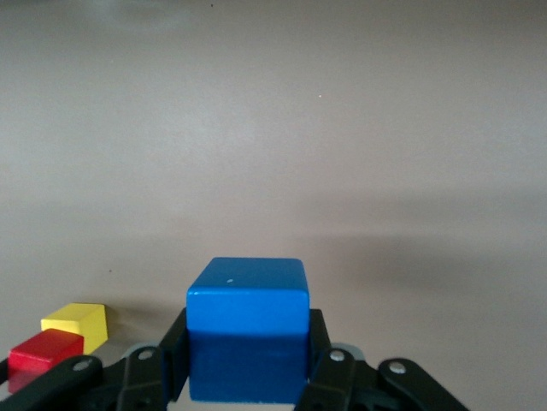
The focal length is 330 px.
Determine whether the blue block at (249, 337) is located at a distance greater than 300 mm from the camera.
no
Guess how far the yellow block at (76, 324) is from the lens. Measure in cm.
around 38.1 cm
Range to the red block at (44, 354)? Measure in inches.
around 13.3 in
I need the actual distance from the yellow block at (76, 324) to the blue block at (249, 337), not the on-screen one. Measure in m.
around 0.345 m
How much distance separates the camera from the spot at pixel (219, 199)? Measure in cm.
around 38.5 cm
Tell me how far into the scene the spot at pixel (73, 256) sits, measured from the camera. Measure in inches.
around 16.7 in
